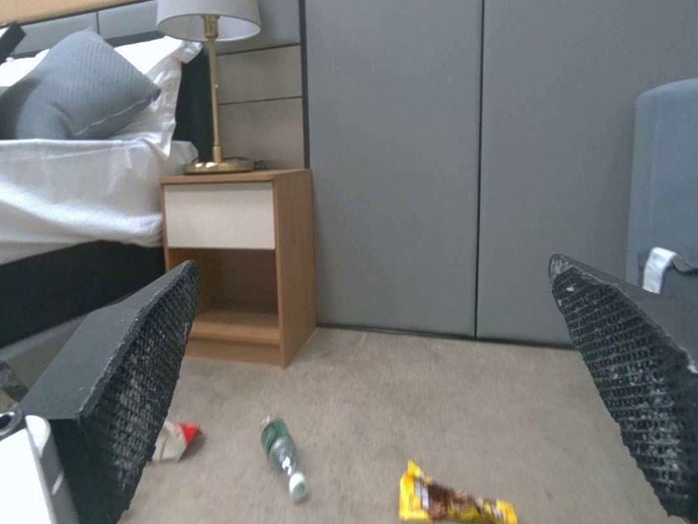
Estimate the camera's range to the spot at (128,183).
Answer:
1.076 m.
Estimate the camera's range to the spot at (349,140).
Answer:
1.305 m.
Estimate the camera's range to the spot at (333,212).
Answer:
1.375 m.
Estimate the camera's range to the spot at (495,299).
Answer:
1.273 m.
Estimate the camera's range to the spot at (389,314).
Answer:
1.392 m.
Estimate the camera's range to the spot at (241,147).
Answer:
1.425 m.
